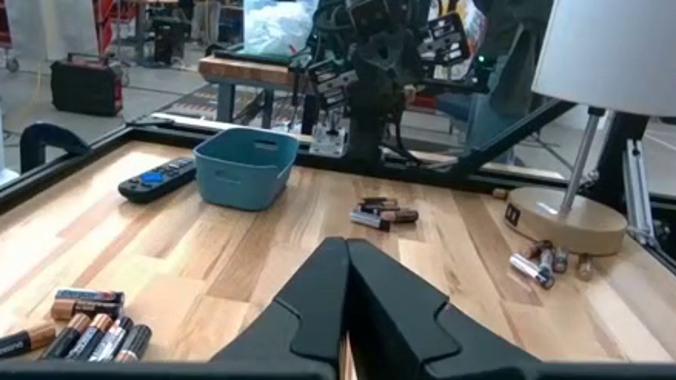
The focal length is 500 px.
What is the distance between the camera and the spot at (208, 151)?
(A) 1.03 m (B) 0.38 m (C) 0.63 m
C
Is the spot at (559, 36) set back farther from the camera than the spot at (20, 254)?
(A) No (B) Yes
B
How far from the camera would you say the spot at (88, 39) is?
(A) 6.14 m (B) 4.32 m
B
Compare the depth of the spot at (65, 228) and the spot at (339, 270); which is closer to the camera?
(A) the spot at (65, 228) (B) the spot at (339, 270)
B
